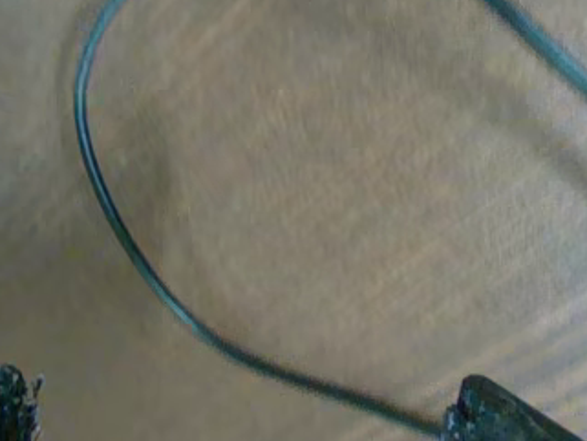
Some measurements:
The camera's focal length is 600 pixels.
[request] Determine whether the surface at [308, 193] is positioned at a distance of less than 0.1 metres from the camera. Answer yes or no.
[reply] No
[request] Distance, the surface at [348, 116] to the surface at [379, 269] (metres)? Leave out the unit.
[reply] 0.057
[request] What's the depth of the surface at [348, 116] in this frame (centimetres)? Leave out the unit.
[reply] 21.6
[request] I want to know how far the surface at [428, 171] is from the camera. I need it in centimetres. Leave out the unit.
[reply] 21.2
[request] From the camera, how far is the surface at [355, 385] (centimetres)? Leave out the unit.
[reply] 22.8
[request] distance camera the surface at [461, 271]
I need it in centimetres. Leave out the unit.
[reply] 21.3
